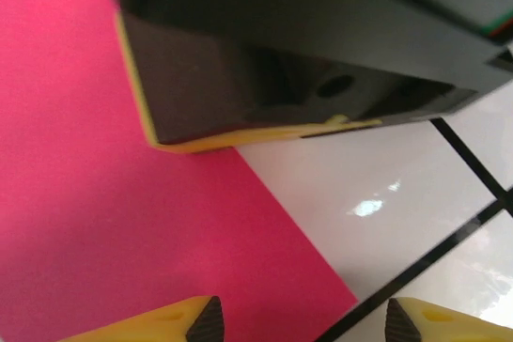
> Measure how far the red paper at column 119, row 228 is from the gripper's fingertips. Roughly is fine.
7 centimetres.
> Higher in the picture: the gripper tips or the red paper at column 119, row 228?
The red paper at column 119, row 228.
